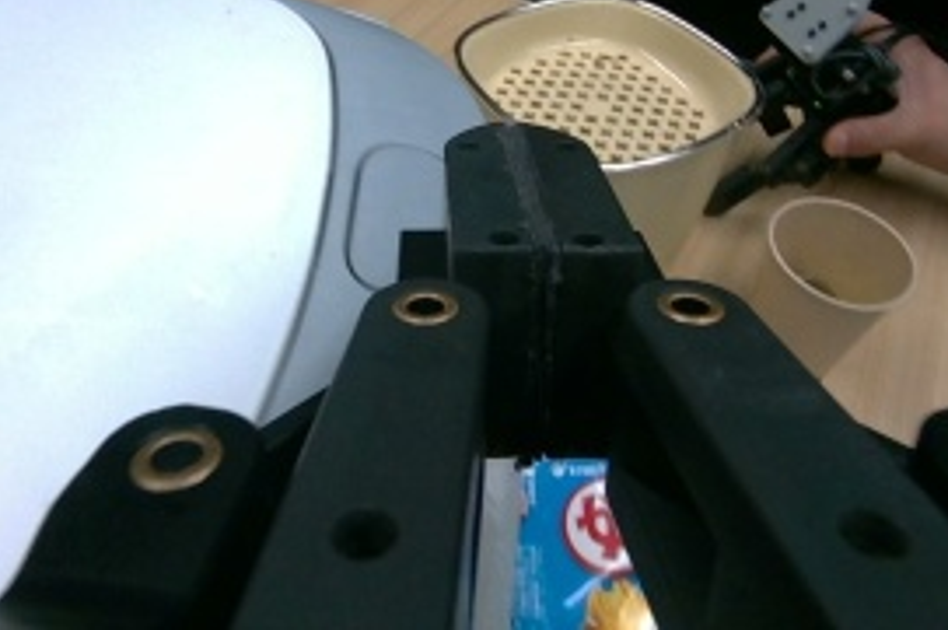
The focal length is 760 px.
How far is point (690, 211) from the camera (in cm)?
41.0
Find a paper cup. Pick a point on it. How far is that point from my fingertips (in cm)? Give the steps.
Where the fingertips would meet: pixel (526, 223), depth ≈ 11.2 cm
Paper cup: pixel (841, 271), depth ≈ 41.9 cm
Forward = object depth - fingertip depth = 41.9 - 11.2 = 30.7 cm
Right of the fingertips ≈ 20.2 cm
Down from the fingertips ≈ 3.2 cm
Straight-line distance = √(forward² + right² + down²) = √(30.7² + 20.2² + 3.2²) = 36.9 cm
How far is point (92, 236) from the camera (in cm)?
13.9
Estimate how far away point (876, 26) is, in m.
0.455
